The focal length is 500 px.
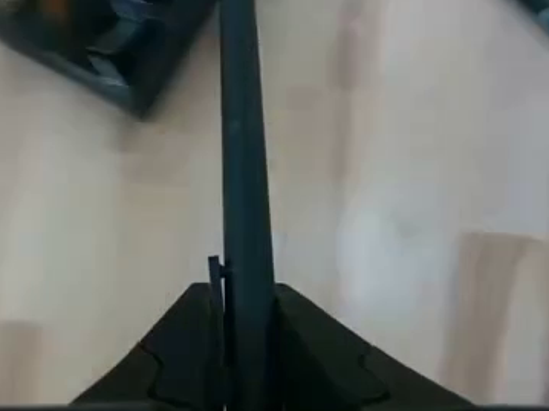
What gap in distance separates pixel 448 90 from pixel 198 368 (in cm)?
23.5

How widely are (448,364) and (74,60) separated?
0.232 meters

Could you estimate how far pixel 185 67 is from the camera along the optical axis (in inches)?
10.36

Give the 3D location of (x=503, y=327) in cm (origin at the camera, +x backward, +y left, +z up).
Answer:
(-24.5, -10.4, -5.7)

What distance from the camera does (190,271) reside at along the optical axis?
24.4 cm

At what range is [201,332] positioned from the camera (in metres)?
0.077

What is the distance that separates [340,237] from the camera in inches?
9.83

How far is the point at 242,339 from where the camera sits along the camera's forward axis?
3.41 inches

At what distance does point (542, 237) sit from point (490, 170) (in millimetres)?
39

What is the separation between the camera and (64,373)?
0.760 feet

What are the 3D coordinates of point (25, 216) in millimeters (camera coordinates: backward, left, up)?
(-245, 132, -5)

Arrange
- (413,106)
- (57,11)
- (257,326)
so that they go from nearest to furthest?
(257,326) → (57,11) → (413,106)

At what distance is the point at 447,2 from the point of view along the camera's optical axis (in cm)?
27.4

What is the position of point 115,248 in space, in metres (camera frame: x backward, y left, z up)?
(-0.244, 0.081, -0.022)

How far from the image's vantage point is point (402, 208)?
0.254m

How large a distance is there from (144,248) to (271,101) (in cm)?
10.0

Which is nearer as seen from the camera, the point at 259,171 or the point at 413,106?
the point at 259,171

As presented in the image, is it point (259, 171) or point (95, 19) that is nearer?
point (259, 171)

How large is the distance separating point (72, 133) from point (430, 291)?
0.198 m

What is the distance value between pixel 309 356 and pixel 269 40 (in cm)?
22.3

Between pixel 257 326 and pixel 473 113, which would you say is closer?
pixel 257 326

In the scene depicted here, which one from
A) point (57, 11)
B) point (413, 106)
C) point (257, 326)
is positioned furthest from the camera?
point (413, 106)

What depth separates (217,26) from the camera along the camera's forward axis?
269mm
